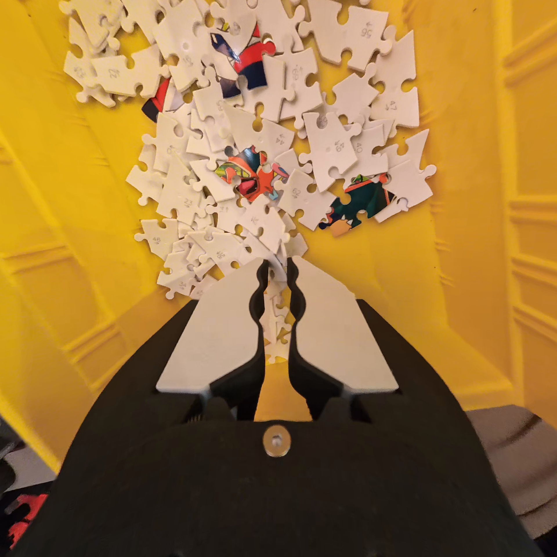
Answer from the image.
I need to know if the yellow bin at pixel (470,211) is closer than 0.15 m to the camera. yes
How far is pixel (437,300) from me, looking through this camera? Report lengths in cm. Maybe 15.5 cm.
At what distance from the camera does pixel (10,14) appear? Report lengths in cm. 12.0 cm.
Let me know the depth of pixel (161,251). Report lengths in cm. It's about 16.2 cm away.
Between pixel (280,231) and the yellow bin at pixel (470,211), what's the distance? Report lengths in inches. About 3.7 in apart.
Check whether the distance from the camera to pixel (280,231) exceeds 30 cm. no
